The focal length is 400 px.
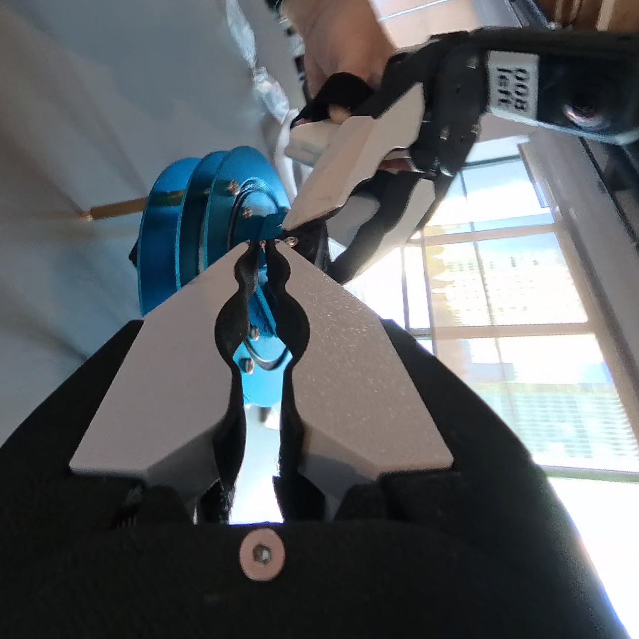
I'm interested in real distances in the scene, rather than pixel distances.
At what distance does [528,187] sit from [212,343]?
5.54 meters

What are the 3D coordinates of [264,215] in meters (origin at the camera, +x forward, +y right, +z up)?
(0.177, -0.026, 0.049)

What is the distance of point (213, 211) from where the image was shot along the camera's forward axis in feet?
0.45

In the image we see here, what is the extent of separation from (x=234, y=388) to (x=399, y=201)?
0.587 ft

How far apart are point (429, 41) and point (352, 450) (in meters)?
0.21

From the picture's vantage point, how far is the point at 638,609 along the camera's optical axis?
2.90m

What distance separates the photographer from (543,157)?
15.138 ft

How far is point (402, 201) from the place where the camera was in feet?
0.74

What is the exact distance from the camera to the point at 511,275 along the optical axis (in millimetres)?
4308

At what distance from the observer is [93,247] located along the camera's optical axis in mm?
173

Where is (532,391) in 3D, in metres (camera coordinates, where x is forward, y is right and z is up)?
(3.700, 1.751, -0.568)

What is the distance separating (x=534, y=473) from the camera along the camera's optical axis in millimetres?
71

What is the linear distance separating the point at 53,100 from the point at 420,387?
0.19 metres

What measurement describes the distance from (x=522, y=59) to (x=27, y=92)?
0.24 metres

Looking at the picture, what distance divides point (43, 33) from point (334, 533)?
212 mm

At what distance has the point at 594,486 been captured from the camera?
3271 mm

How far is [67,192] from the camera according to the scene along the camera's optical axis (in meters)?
0.16

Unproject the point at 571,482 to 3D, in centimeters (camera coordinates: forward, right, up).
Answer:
(331.1, 179.5, -114.7)
